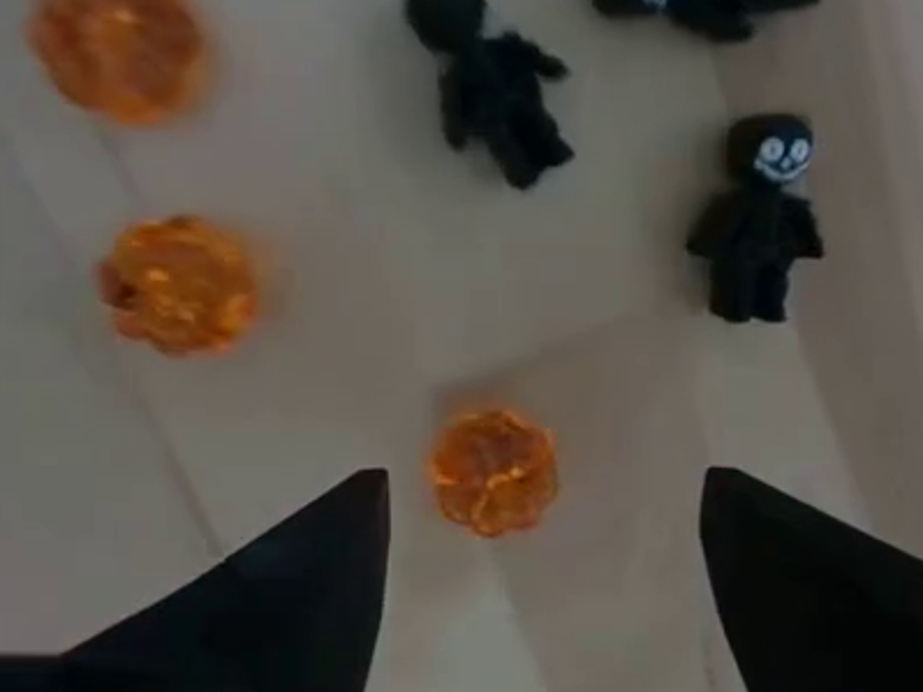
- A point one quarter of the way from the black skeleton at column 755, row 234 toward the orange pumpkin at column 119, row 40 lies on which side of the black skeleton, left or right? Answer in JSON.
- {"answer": "left"}
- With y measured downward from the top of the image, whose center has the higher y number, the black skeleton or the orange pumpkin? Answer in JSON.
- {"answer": "the black skeleton"}
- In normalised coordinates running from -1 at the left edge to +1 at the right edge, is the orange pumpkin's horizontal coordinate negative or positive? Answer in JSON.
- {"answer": "negative"}
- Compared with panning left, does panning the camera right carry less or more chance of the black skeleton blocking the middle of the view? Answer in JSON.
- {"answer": "more"}
